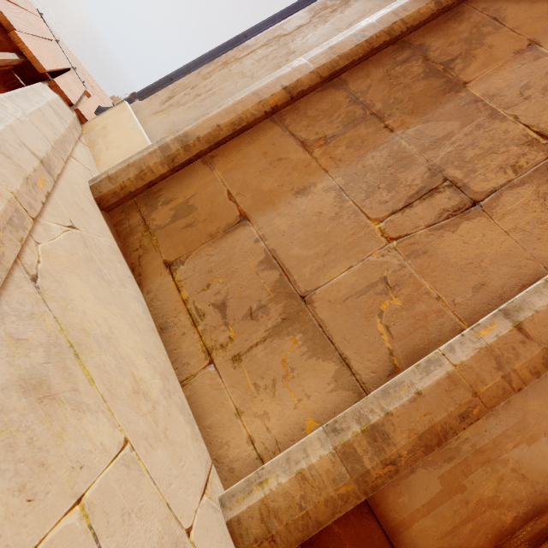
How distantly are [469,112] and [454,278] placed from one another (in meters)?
1.35

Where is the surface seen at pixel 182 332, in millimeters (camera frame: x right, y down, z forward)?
(-607, 390, 1824)

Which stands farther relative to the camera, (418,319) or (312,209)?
(312,209)

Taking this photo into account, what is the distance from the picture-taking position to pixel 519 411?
2066 mm

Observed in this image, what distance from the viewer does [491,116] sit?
6.61ft

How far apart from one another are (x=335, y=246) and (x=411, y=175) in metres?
0.77

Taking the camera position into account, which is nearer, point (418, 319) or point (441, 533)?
point (418, 319)

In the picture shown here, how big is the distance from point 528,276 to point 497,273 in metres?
0.17

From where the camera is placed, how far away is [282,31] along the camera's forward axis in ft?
9.96

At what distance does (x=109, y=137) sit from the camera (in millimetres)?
2822

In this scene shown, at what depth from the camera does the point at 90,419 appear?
0.97 meters

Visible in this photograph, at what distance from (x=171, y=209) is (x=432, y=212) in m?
1.91

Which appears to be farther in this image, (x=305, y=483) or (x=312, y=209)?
(x=312, y=209)

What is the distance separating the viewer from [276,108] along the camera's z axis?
225 cm

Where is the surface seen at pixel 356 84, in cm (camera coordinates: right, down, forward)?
(70, -161, 232)

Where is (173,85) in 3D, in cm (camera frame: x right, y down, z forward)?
(-111, -208, 301)

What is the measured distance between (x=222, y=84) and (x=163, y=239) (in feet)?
6.36

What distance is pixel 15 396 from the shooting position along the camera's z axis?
0.79 meters

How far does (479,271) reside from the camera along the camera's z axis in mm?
1669

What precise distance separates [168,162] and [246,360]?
165cm

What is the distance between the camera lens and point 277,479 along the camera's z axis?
53.7 inches

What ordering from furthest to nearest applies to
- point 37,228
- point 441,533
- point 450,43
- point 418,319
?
point 450,43 → point 441,533 → point 418,319 → point 37,228

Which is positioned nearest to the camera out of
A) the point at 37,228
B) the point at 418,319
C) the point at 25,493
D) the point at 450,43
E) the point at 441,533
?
the point at 25,493
